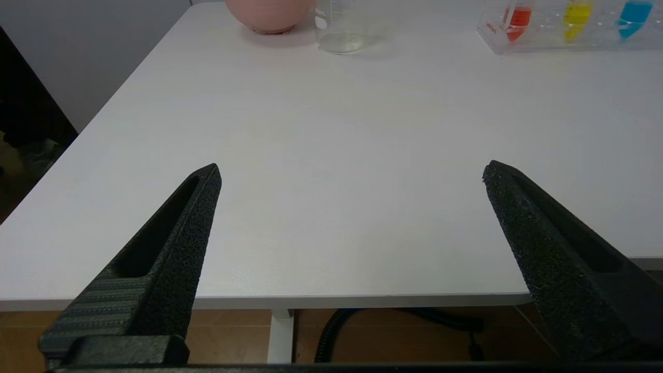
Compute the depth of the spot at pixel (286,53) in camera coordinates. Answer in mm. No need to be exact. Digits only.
469
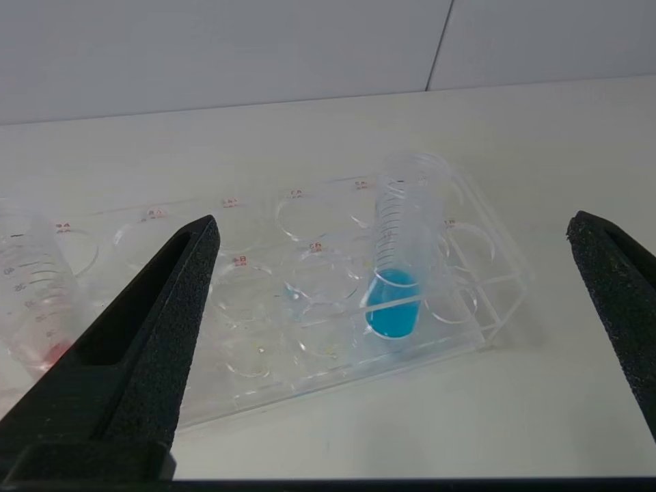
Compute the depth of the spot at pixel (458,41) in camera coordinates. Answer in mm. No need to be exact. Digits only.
404
